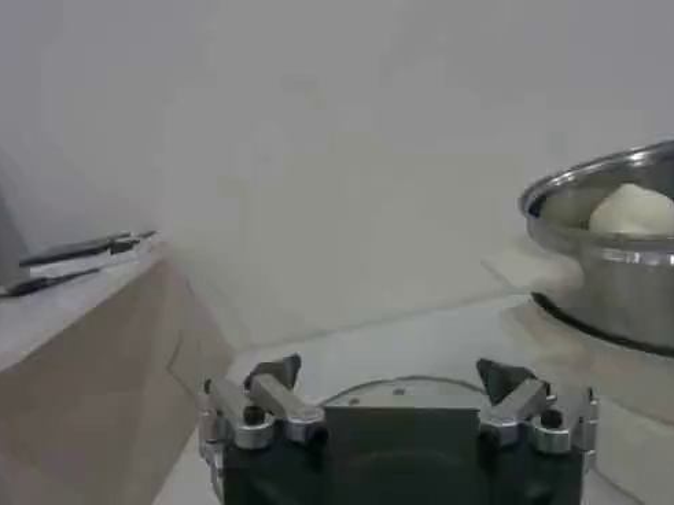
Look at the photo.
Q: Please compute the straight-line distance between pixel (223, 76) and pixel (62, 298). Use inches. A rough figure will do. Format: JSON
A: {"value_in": 14}
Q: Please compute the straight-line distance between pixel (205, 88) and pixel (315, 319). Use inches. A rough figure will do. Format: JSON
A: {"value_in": 15}
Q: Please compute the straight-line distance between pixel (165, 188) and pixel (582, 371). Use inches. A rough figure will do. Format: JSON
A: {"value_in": 25}
